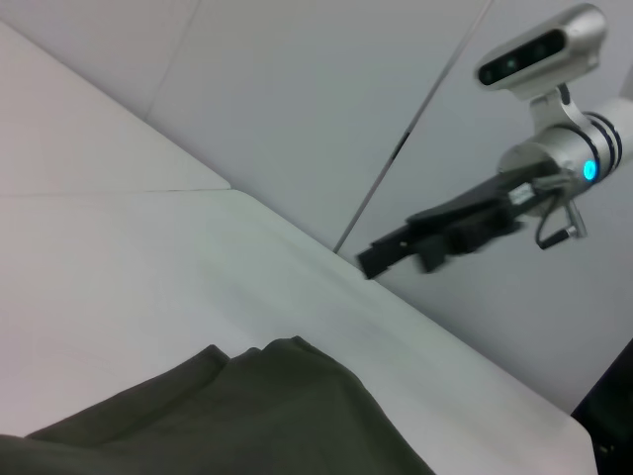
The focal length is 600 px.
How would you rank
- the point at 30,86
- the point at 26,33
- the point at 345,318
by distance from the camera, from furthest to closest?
1. the point at 26,33
2. the point at 30,86
3. the point at 345,318

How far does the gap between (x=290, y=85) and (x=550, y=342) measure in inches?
19.58

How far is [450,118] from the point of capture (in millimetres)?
793

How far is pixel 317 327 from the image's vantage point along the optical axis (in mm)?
608

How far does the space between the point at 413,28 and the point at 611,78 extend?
24.9 cm

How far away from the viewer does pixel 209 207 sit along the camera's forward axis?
75.8 centimetres

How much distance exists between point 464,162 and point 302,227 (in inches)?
9.71

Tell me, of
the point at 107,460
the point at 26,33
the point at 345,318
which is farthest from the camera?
the point at 26,33

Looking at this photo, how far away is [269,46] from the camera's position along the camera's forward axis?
0.868 metres

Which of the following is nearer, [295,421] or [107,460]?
[107,460]

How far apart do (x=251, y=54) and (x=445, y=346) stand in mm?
492

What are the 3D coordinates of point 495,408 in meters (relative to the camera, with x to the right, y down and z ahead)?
(0.202, 0.183, 0.663)

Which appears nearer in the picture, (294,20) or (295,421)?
(295,421)

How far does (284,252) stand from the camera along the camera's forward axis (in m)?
0.756

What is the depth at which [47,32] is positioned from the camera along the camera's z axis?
3.222 ft

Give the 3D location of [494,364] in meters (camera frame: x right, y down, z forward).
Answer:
(0.243, 0.163, 0.801)

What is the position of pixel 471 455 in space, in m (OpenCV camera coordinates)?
(0.142, 0.190, 0.536)

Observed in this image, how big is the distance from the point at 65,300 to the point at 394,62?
0.555 metres

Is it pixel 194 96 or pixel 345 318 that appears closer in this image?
pixel 345 318

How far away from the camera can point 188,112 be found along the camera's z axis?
36.42 inches

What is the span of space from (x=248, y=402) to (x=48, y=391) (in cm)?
13.5

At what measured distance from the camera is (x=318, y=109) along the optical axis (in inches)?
33.64

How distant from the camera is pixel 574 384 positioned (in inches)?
30.84
